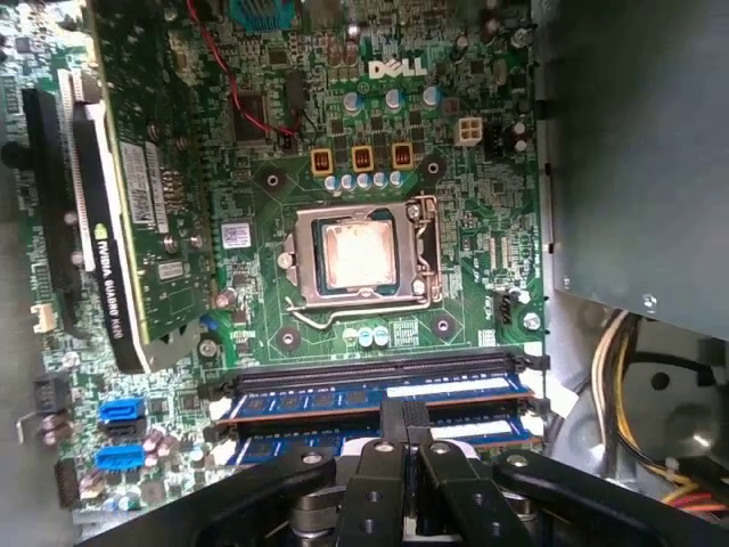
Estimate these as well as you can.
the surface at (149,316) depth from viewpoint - 6 inches
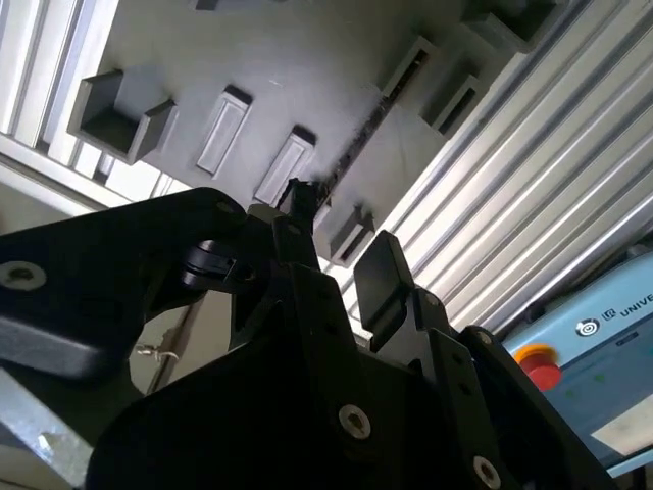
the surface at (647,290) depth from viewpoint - 11 inches
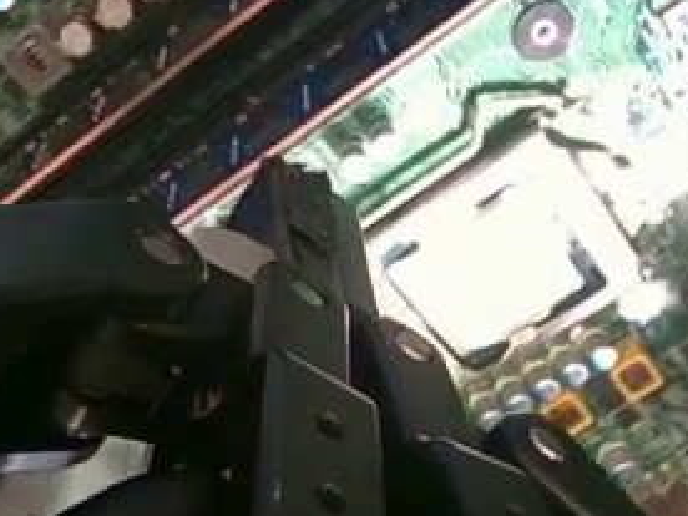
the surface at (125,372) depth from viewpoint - 4 inches
